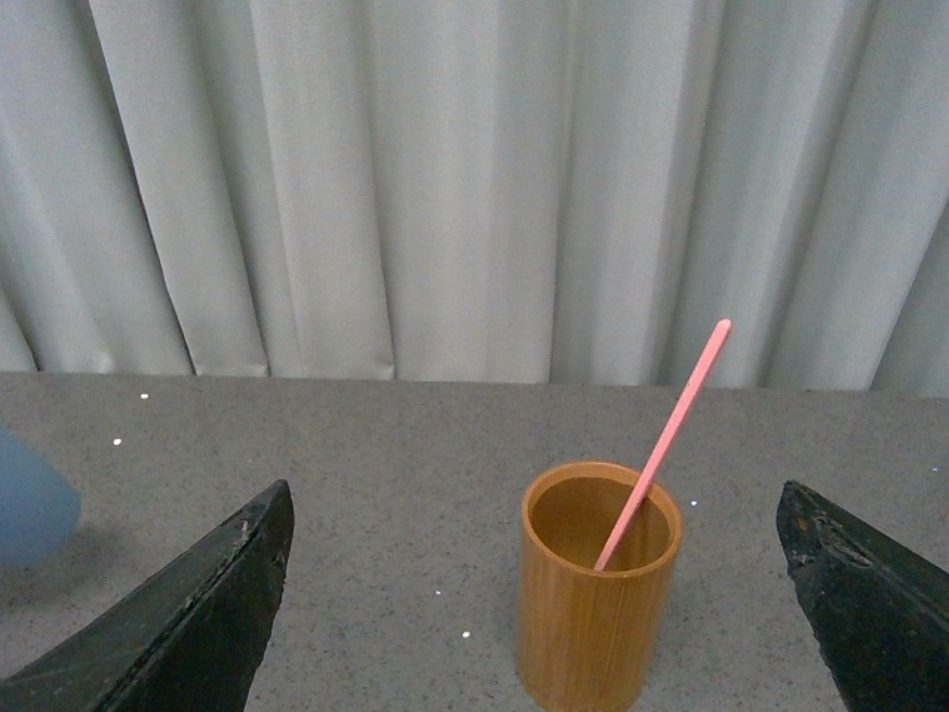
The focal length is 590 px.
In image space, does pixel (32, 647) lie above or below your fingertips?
below
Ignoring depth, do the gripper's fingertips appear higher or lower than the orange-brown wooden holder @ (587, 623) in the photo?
higher
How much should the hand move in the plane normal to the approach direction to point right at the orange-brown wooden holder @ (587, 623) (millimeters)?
48mm to the right / 190mm down
